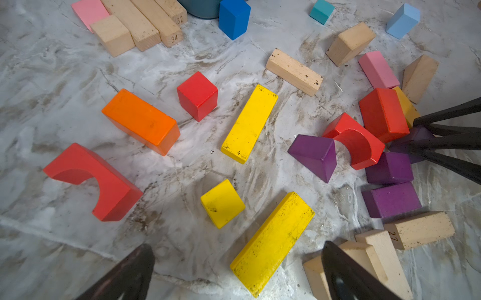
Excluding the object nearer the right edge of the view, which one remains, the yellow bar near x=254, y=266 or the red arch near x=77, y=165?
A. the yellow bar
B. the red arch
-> B. the red arch
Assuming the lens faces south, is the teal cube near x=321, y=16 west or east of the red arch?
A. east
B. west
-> B. west
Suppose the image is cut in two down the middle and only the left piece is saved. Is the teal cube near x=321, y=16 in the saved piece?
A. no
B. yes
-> A. no
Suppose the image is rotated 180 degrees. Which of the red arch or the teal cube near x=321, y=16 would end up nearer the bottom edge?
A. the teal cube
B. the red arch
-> A. the teal cube
